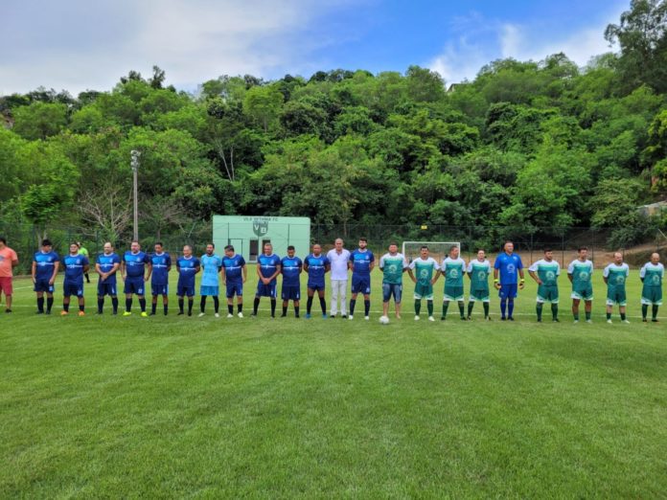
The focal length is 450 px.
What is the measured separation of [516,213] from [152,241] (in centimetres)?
3032

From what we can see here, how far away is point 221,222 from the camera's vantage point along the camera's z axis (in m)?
35.8

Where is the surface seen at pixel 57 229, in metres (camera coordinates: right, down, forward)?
(-15.73, -1.18, 25.77)

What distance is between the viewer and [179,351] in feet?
23.2

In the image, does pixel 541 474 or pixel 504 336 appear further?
pixel 504 336

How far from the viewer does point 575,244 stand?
122 ft

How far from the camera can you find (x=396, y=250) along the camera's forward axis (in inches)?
427

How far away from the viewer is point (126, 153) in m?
35.3

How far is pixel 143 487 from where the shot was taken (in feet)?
10.3

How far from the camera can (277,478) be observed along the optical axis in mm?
3254

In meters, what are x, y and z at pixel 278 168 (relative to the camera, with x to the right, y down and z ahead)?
(-5.21, -7.75, 42.72)

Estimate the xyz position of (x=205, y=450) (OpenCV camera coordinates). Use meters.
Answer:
(-1.04, 1.63, 3.66)

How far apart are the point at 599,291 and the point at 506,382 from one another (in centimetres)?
1401

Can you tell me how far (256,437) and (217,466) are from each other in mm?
566

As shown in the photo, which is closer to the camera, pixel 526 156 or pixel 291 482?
pixel 291 482

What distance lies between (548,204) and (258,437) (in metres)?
40.9

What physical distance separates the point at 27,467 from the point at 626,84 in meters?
70.0

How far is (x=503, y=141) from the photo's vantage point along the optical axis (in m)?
52.2

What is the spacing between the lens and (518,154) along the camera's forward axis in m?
45.9

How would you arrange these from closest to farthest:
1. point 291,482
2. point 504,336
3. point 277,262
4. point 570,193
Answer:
point 291,482 → point 504,336 → point 277,262 → point 570,193

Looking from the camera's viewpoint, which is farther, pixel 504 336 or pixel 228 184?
pixel 228 184

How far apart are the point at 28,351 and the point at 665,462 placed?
8115mm

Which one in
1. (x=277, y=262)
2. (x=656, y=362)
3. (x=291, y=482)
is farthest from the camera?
(x=277, y=262)
